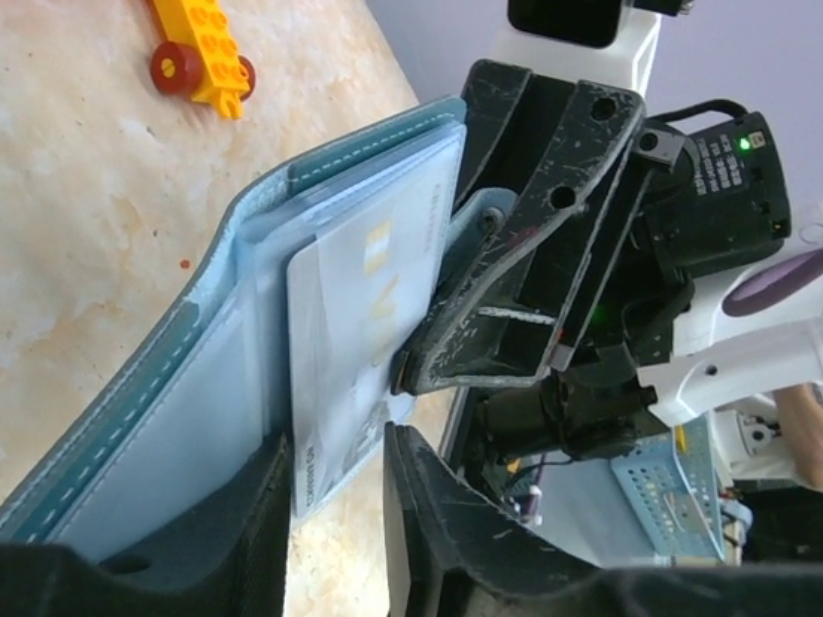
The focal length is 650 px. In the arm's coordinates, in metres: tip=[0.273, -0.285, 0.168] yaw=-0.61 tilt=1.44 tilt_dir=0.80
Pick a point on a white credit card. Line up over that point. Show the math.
White credit card: at (363, 276)
Where the gripper would land: (330, 445)
Gap right in the picture ≈ -0.020 m, ignoring height (the point only appears right of the landing spot because of the viewpoint)
Gap up in the picture ≈ 0.025 m
Picture right, in the arm's axes = (cos(yaw), sin(yaw)) = (cos(-0.61), sin(-0.61)) = (0.820, -0.573)
Picture up, in the arm's axes = (-sin(yaw), cos(yaw)) = (0.573, 0.820)
Move = gap right × picture right + gap up × picture up = -0.020 × (0.820, -0.573) + 0.025 × (0.573, 0.820) = (-0.002, 0.032) m
New position = tip + move = (0.273, -0.285) + (-0.002, 0.032) = (0.271, -0.253) m
Length of the move = √((-0.002)² + 0.032²) = 0.032 m
Already lined up (within 0.02 m)? 0.032 ≥ 0.02, so no
